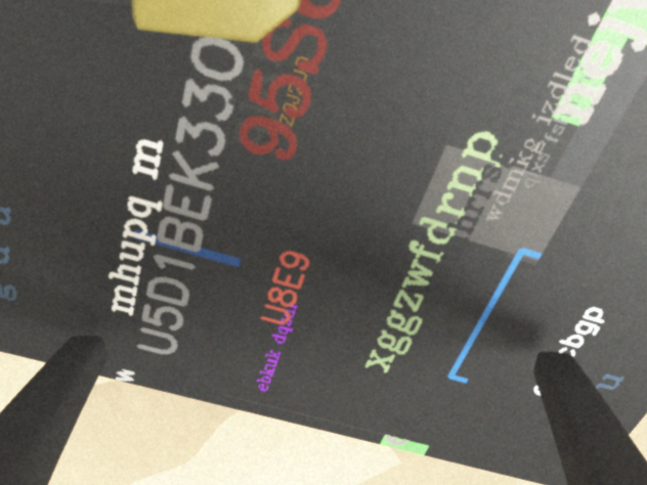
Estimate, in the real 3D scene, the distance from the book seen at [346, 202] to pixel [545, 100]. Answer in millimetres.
Somewhere around 42 millimetres.

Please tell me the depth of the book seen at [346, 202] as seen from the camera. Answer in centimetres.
About 12.1 centimetres.

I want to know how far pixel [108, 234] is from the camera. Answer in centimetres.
Depth: 12.8 centimetres.

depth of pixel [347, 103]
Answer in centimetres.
The depth is 11.0 centimetres.

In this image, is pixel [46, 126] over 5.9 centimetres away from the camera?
Yep

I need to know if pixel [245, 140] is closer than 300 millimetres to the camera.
Yep

